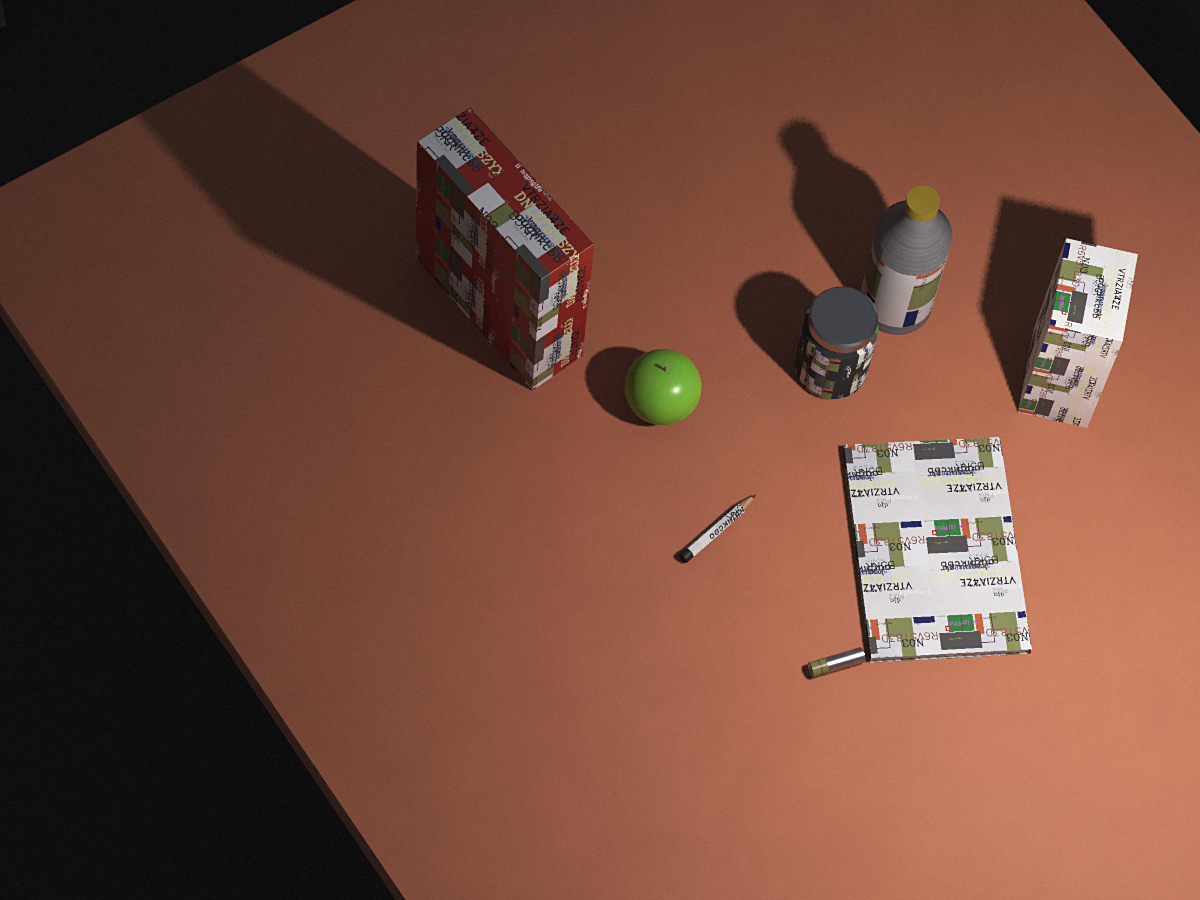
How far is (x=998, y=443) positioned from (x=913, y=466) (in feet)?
0.275

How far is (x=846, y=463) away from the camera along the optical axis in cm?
307.1

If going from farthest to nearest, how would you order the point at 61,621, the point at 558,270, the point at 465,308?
the point at 61,621, the point at 465,308, the point at 558,270

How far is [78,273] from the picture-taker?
3128 millimetres

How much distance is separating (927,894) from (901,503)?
369 mm

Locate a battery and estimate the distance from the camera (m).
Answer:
(836,662), 2.979 m

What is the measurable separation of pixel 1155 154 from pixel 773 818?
2.594 feet

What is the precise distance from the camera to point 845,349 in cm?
302.4

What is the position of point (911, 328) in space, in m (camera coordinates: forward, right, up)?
(3.140, 0.291, 0.114)

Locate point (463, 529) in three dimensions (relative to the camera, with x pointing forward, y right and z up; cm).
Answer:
(303.3, -12.3, -7.2)

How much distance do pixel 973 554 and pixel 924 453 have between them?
4.28 inches

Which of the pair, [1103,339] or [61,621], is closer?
[1103,339]

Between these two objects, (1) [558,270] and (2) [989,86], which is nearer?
(1) [558,270]

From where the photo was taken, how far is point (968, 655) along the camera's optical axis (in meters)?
3.003

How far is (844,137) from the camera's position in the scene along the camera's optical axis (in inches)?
127.57

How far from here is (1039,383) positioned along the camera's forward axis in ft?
10.037

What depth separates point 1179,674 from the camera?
300.7cm

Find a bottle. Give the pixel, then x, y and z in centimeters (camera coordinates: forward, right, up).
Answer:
(907, 261), at (302.7, 27.7, 17.0)

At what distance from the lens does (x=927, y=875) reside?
2909 millimetres
